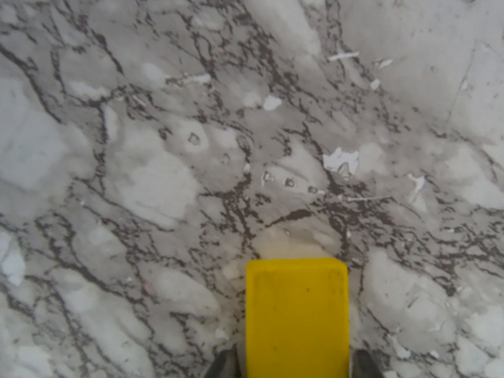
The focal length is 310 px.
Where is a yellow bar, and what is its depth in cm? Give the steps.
Location: (297, 291)
Edge pixels: (246, 358), (348, 358)
Apparent span = 348 - 246 = 102 px
True span ≈ 2.9 cm
Depth = focal length * true span / apparent span = 310 * 2.9 / 102 = 8.8 cm
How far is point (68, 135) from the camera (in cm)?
9.6
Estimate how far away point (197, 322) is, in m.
0.10
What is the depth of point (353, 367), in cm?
9.0
